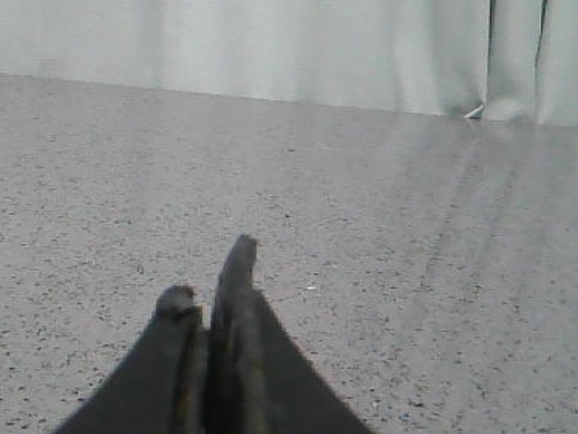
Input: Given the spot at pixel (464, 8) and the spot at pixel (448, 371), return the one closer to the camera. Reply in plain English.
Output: The spot at pixel (448, 371) is nearer the lens.
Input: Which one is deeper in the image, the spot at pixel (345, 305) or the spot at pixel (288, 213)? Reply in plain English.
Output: The spot at pixel (288, 213) is the farther one.
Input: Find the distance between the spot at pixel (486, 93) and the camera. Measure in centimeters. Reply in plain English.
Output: 81.0 cm or so.
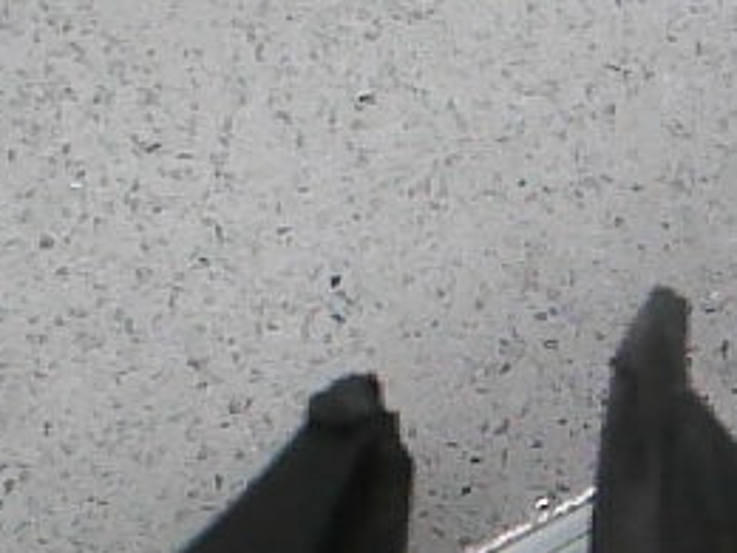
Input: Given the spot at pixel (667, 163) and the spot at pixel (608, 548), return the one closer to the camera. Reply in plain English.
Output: The spot at pixel (608, 548) is nearer the lens.
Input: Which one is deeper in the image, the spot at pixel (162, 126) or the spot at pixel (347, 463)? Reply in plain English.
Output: The spot at pixel (162, 126) is the farther one.
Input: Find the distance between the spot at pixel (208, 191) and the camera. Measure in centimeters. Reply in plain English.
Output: 30.3 cm or so.
